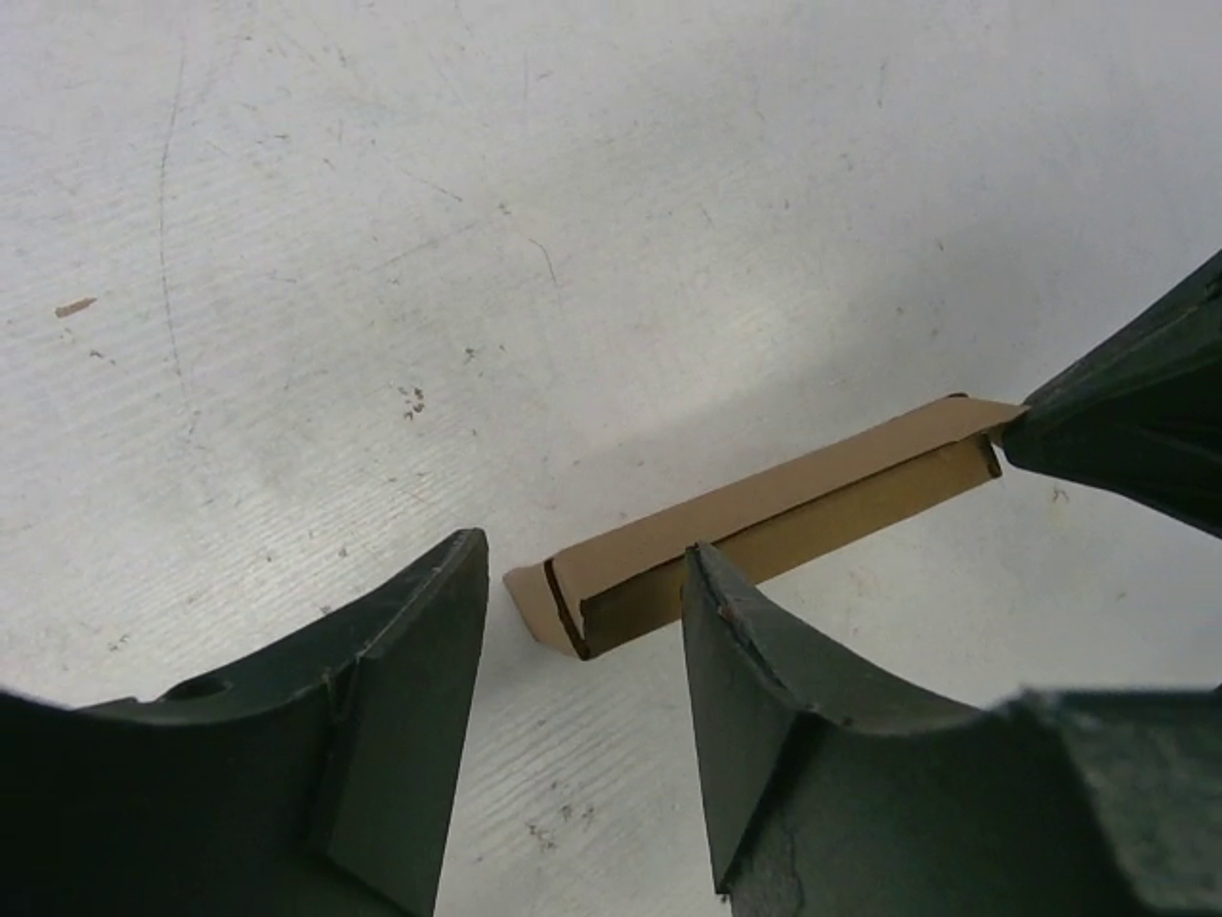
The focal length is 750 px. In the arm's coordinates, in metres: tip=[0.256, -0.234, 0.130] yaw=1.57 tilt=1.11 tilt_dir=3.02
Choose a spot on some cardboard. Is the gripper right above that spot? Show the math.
Cardboard: pixel (600, 593)
Going straight down, the gripper lands at: (553, 566)
Gap right in the image ≈ 0.010 m
Gap up in the image ≈ -0.007 m
Image right, in the arm's axes = (cos(yaw), sin(yaw)) = (cos(1.57), sin(1.57)) = (0.001, 1.000)
Image up, in the arm's axes = (-sin(yaw), cos(yaw)) = (-1.000, 0.001)
Move = gap right × image right + gap up × image up = 0.010 × (0.001, 1.000) + (-0.007) × (-1.000, 0.001) = (0.007, 0.010) m
Goal = tip + move = (0.256, -0.234) + (0.007, 0.010) = (0.263, -0.224) m
Length of the move = √(0.007² + 0.010²) = 0.012 m
Lined up (within 0.02 m)? 0.012 < 0.02, so yes
